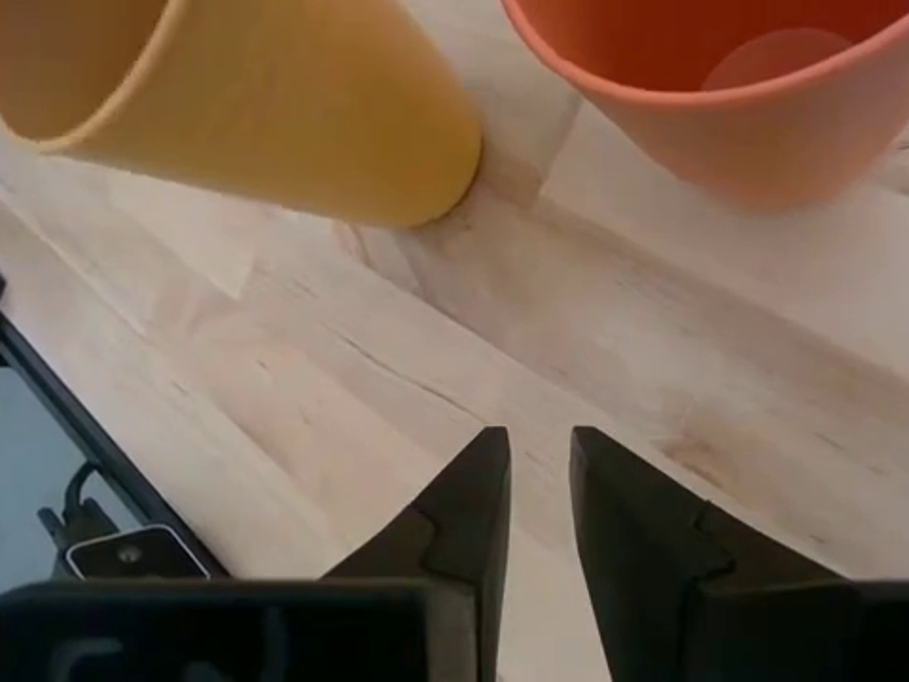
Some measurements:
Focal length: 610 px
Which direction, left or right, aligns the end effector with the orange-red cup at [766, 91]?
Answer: Right.
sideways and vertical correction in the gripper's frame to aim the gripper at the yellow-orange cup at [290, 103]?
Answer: 0.054 m left and 0.058 m up.
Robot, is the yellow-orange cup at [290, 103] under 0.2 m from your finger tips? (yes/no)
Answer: yes
